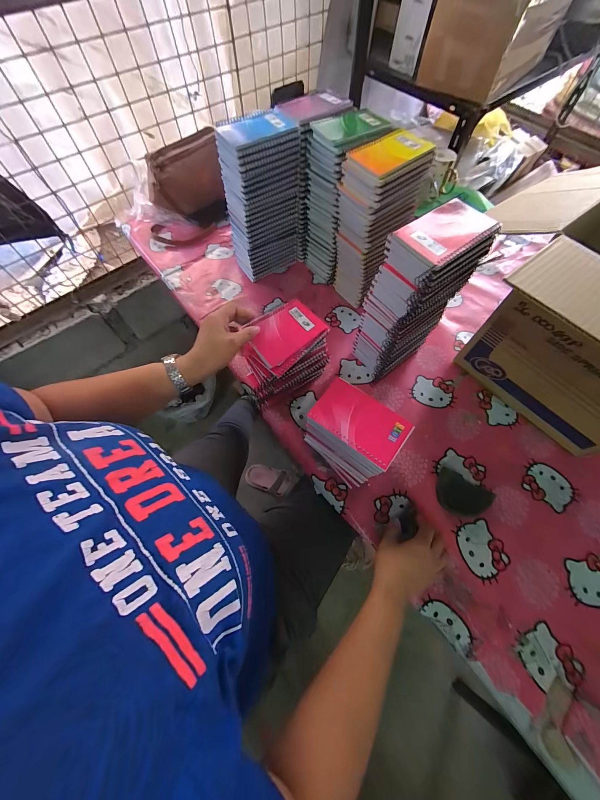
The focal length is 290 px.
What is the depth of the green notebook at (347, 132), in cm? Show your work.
Endpoints: (317, 140), (384, 118)
Real span ≈ 13.1 cm
Span in the image = sqrt((384 - 317)^2 + (140 - 118)^2) = 71 px
Distance from the camera = focal length * real span / span in the image = 290 * 13.1 / 71 = 53.5 cm
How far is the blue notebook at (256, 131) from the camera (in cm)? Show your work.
Endpoints: (217, 140), (294, 120)
Real span ≈ 14.6 cm
Span in the image = sqrt((294 - 217)^2 + (140 - 120)^2) = 80 px
Distance from the camera = focal length * real span / span in the image = 290 * 14.6 / 80 = 52.9 cm
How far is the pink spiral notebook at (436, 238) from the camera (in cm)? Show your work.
Endpoints: (394, 267), (485, 215)
Real span ≈ 14.5 cm
Span in the image = sqrt((485 - 394)^2 + (267 - 215)^2) = 105 px
Distance from the camera = focal length * real span / span in the image = 290 * 14.5 / 105 = 40.0 cm
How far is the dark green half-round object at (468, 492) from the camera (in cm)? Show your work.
Endpoints: (437, 474), (492, 503)
Real span ≈ 10.8 cm
Span in the image = sqrt((492 - 437)^2 + (503 - 474)^2) = 62 px
Distance from the camera = focal length * real span / span in the image = 290 * 10.8 / 62 = 50.5 cm
